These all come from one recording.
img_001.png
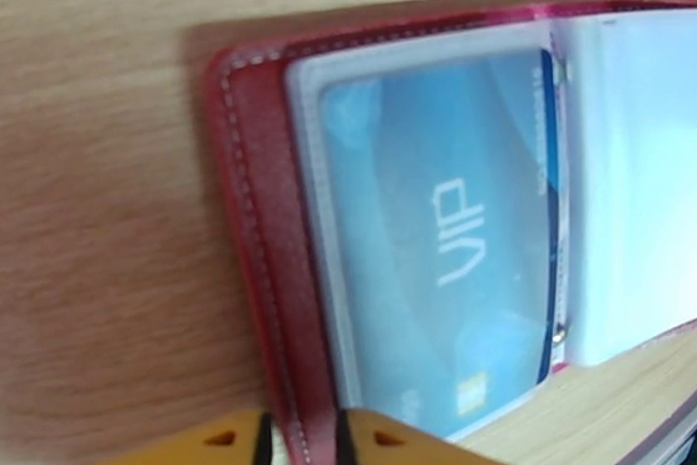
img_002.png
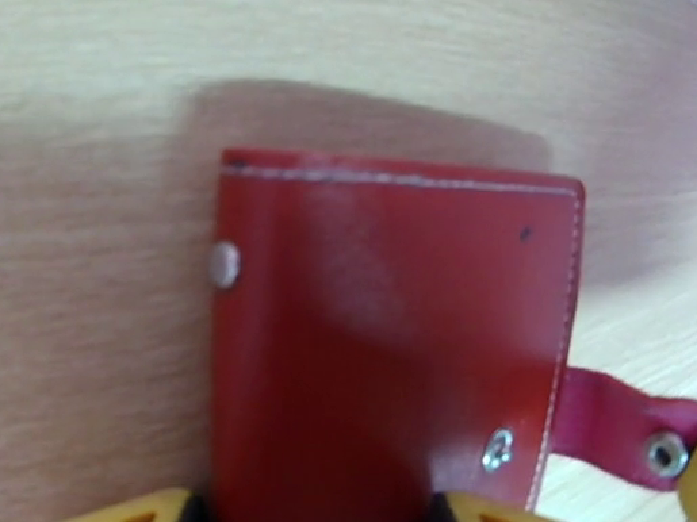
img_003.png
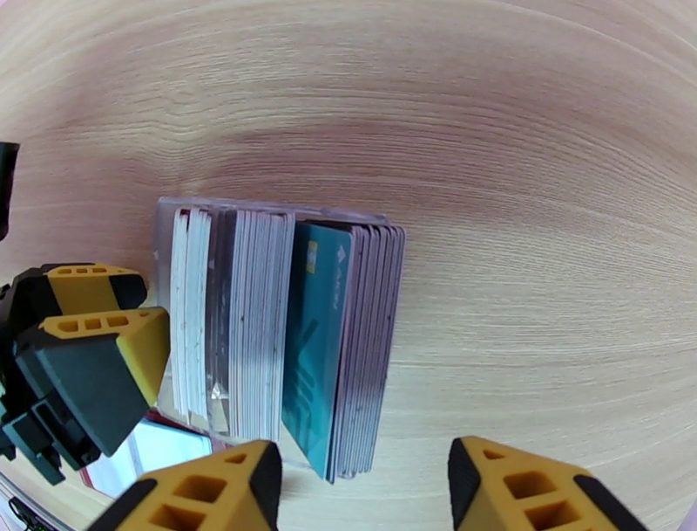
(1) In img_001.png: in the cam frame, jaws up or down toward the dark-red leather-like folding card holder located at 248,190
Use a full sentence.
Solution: To be aimed dead at the dark-red leather-like folding card holder located at 248,190, I should move in my camera view up.
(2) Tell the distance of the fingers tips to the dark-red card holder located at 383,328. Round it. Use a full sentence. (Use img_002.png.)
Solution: The separation between the fingertips and the dark-red card holder located at 383,328 measures 4 centimeters.
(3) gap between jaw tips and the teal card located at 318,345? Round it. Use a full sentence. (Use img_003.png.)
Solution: The straight-line distance between the gripper tips and the teal card located at 318,345 is 4 centimeters.
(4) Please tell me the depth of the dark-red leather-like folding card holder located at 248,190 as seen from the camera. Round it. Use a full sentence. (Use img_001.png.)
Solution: Seen from the camera, the dark-red leather-like folding card holder located at 248,190 lies at a depth of 9 centimeters.
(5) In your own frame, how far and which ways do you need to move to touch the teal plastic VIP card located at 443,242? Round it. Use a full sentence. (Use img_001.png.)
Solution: I can touch the teal plastic VIP card located at 443,242 with my fingertips by moving 3 centimeters right, 3 centimeters up and 2 centimeters forward.
